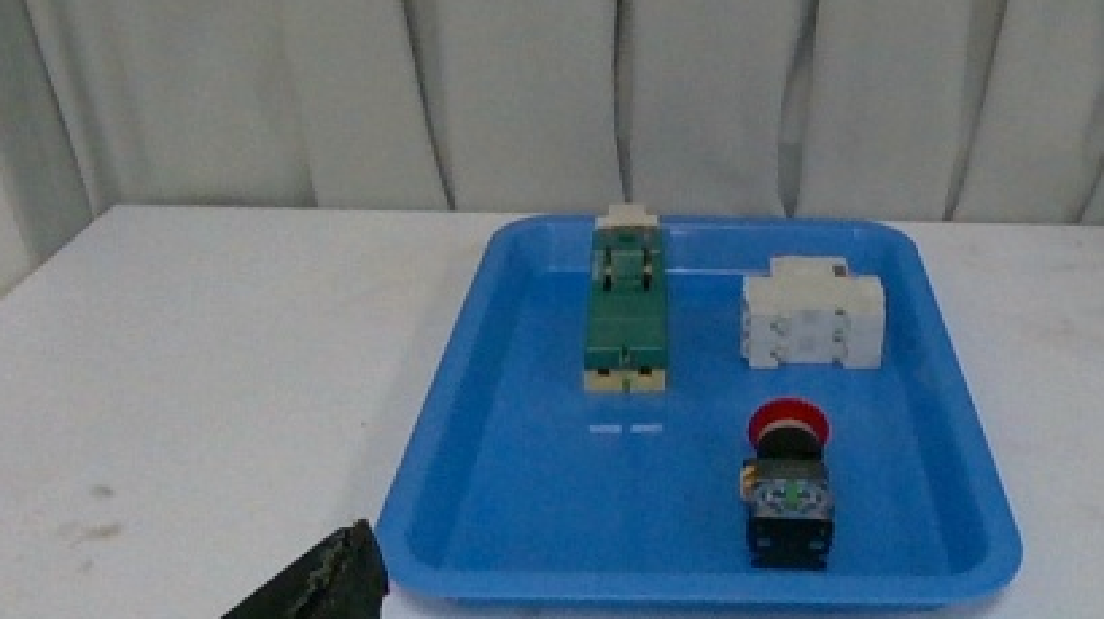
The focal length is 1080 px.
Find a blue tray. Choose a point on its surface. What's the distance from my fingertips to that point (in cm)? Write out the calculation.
Where the fingertips would meet: at (799, 538), depth ≈ 10.2 cm
Blue tray: at (547, 491), depth ≈ 50.0 cm
Forward = object depth − fingertip depth = 50.0 − 10.2 = 39.8 cm
Right of the fingertips ≈ -8.2 cm
Down from the fingertips ≈ 6.2 cm
Distance = √(forward² + right² + down²) = √(39.8² + (-8.2)² + 6.2²) = 41.1 cm
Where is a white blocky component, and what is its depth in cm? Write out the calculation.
Position in the image: (809, 310)
Edge pixels: (744, 312), (884, 312)
Size in pixels = 884 − 744 = 140 px
Actual size ≈ 7.5 cm
Distance = focal length × actual size / size in pixels = 1080 × 7.5 / 140 = 57.9 cm
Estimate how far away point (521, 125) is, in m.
0.702
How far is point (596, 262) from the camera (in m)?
0.611
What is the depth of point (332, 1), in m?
0.654
